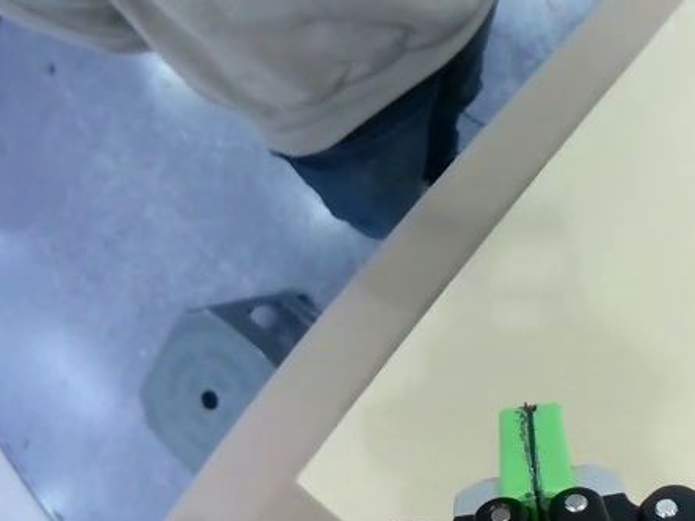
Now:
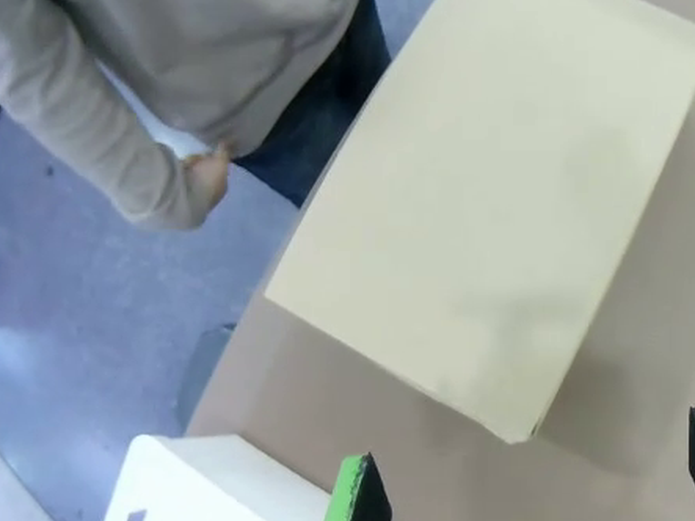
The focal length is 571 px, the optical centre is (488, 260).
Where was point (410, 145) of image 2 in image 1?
[556, 306]
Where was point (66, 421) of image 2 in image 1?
[27, 343]
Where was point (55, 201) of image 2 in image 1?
[52, 104]
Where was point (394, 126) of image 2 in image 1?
[537, 269]
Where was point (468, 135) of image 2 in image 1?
[645, 312]
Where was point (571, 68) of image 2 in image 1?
out of view
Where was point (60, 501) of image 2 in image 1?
[9, 424]
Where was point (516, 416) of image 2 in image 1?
out of view
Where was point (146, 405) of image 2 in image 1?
[113, 347]
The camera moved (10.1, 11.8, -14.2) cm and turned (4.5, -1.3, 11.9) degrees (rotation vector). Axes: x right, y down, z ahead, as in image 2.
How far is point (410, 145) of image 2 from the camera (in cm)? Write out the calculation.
Match in image 1: (556, 306)
Lens distortion: small
With the camera's turn undone = (556, 306) rotated by (-4.5, 1.3, -11.9) degrees = (583, 335)
Parallax in y = 335 - 145 = 190 px
Pixels from centre = 335 - 260 = 75 px
Depth = (focal length * move down - pixels from centre * move ahead) / parallax = (571 * 11.8 - 75 * (-14.2)) / 190 = (6737.8 - (-1065)) / 190 = 7802.8 / 190 = 41.1 cm
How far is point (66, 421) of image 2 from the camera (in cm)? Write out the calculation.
Match in image 1: (27, 343)
Lens distortion: too large to triangulate
Estimated depth ≈ 153.1 cm
